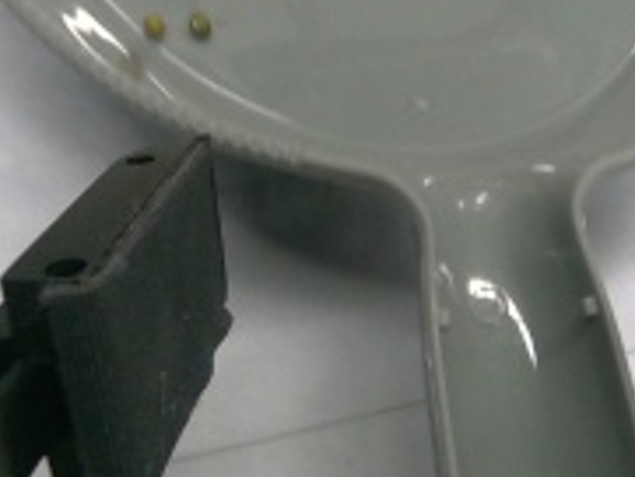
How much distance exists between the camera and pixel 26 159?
147mm

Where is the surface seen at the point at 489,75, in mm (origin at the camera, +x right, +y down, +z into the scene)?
(31, -29, 132)

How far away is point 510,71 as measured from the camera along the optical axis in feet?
0.44

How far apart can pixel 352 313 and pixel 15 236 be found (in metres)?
0.06

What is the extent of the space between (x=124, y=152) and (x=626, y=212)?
102mm

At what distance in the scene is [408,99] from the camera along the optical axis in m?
0.13

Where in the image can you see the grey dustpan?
[398,33]

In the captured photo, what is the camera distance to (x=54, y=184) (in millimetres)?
146

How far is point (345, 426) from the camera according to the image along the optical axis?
131 millimetres

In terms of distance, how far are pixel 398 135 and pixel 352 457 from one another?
0.06m

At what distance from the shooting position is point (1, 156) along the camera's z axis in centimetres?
14.7

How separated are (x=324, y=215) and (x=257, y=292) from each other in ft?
0.07

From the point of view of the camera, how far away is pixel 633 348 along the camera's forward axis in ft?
0.47

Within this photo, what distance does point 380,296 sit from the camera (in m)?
0.14

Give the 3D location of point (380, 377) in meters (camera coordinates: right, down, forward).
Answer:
(0.012, 0.025, 0.135)
